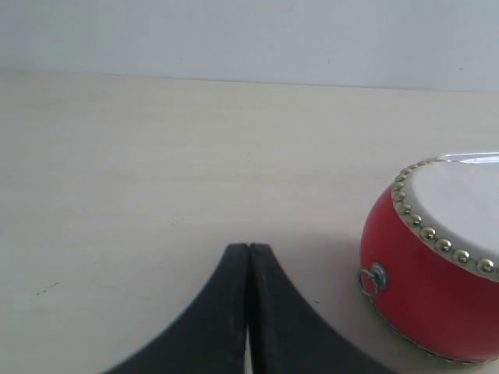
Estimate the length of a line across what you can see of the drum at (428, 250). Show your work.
Actual size: about 14.0 cm
Edges: (428, 159), (428, 351)
Size in pixels = 351 - 159 = 192 px
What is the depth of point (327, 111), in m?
0.606
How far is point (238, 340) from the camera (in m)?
0.068
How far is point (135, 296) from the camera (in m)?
0.301
